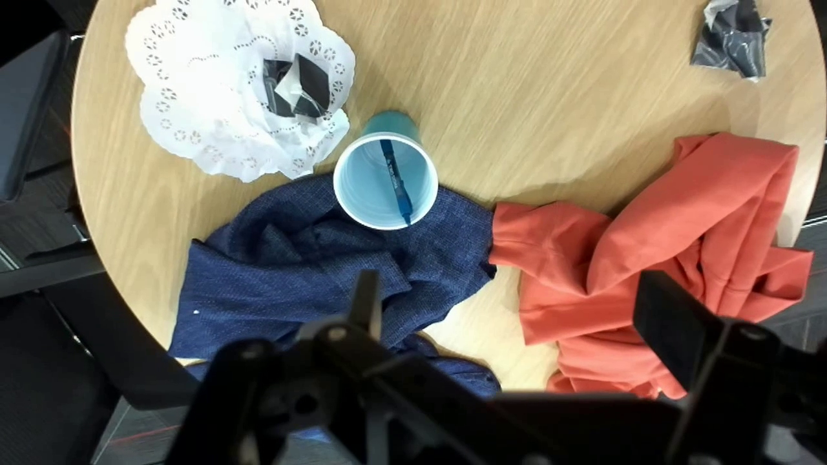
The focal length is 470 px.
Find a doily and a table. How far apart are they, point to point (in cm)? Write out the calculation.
Doily: pixel (193, 84), depth ~ 49.3 cm
Table: pixel (535, 84), depth ~ 52.1 cm
Gap across the image ~ 36.3 cm
Depth gap = 52.1 - 49.3 = 2.8 cm
Straight-line distance = sqrt(gap across the image**2 + depth gap**2) = sqrt(36.3**2 + 2.8**2) = 36.4 cm
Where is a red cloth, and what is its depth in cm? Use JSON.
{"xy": [627, 247], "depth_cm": 55.1}
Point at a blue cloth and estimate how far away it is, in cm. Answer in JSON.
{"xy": [309, 270], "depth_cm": 55.8}
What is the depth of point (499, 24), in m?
0.486
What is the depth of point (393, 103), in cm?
52.7
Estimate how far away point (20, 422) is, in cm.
90.0
